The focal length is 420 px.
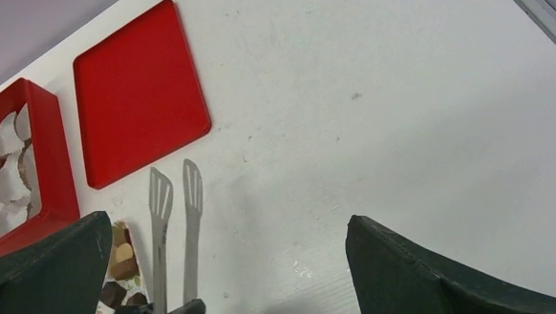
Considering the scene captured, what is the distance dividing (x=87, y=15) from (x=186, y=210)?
42.4 centimetres

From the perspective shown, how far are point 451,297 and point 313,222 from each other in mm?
361

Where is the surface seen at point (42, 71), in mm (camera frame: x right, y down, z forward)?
(-412, -151, 689)

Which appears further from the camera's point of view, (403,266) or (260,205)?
(260,205)

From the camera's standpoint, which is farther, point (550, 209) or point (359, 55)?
point (359, 55)

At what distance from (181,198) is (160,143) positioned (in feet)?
0.287

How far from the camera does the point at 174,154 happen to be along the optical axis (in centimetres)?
53.3

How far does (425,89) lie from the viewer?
44.9 cm

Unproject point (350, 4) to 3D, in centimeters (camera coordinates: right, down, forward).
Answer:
(8.6, -18.5, 51.9)

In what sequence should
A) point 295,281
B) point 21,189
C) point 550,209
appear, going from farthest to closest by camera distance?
point 21,189
point 295,281
point 550,209

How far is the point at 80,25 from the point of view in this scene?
0.698 m

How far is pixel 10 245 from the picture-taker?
0.523 m

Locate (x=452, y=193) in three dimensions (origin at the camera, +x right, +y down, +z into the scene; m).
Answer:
(0.162, 0.034, 0.406)

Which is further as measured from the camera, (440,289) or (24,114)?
(24,114)

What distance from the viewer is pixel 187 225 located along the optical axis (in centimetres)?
49.0

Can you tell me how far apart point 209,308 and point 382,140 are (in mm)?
259

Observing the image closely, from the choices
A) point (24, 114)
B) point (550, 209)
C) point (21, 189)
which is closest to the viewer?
point (550, 209)

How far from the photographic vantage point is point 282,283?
42.8 centimetres

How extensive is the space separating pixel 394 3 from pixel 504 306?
0.482 m

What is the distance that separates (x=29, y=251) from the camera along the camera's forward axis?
97 millimetres

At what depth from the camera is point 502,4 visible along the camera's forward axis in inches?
17.88

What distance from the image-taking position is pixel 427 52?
0.463 meters

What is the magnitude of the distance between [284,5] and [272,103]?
14.3cm
